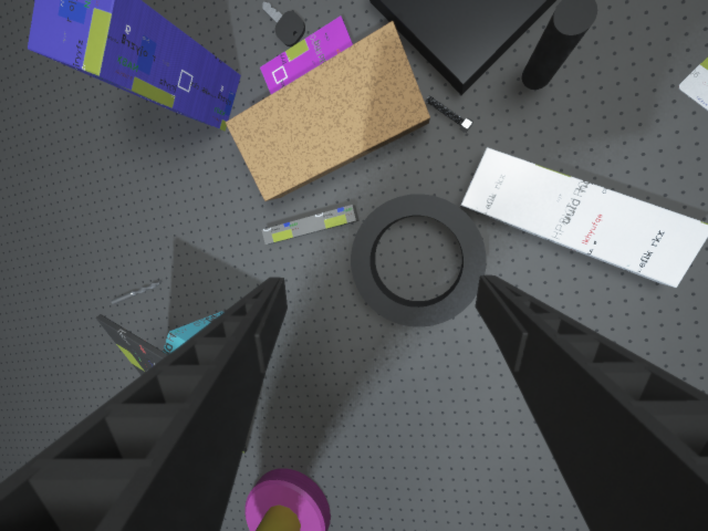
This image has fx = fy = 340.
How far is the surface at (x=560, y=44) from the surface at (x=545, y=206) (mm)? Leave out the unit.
104
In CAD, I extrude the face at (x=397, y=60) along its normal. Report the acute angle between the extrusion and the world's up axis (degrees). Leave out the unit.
11
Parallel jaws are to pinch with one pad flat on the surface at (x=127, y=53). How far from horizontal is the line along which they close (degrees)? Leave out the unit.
0
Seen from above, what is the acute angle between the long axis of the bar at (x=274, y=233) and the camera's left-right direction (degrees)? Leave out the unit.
14
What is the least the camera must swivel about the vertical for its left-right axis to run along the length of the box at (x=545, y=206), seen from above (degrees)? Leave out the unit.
22
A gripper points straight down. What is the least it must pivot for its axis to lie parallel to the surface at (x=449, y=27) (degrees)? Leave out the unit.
90
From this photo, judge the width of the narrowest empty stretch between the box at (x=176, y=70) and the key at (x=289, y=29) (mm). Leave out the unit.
49
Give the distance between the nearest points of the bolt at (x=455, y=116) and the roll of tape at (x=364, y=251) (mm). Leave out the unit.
56
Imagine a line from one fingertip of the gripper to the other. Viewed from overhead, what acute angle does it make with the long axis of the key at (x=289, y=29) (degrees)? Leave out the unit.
45
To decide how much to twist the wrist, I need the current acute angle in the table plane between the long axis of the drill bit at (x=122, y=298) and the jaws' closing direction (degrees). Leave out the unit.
20
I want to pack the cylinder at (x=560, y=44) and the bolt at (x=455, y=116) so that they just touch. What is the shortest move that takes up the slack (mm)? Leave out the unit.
45
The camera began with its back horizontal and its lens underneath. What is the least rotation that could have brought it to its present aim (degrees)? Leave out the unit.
16
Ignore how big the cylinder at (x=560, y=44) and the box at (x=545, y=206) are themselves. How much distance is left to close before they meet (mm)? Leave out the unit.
55
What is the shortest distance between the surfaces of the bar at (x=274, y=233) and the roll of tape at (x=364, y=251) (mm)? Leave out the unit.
8
